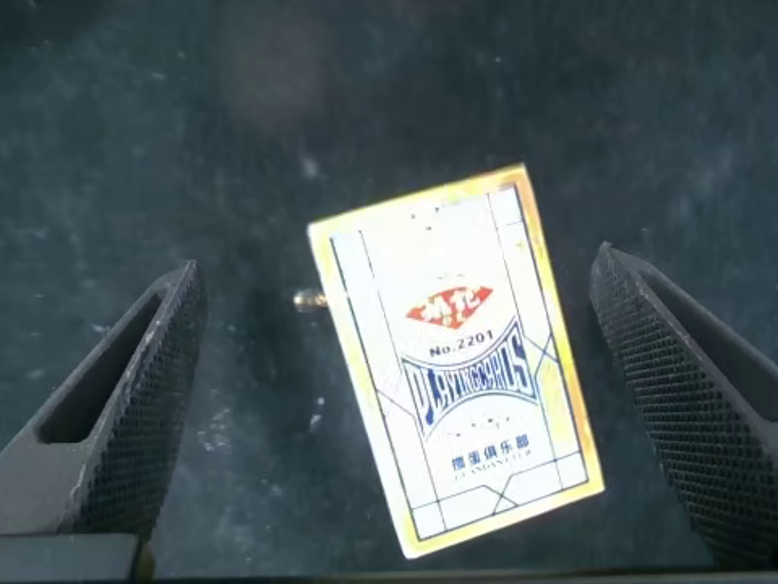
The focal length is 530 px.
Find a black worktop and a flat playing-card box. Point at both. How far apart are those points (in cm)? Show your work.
Black worktop: pixel (44, 146), depth ~ 14.1 cm
Flat playing-card box: pixel (459, 352), depth ~ 14.1 cm
Offset in the image plane ~ 12.5 cm
Depth offset = 14.1 - 14.1 = 0.0 cm
Total distance = sqrt(offset in the image plane**2 + depth offset**2) = sqrt(12.5**2 + 0.0**2) = 12.5 cm
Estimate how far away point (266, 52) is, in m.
0.147
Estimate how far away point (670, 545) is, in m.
0.172
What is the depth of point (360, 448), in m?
0.156
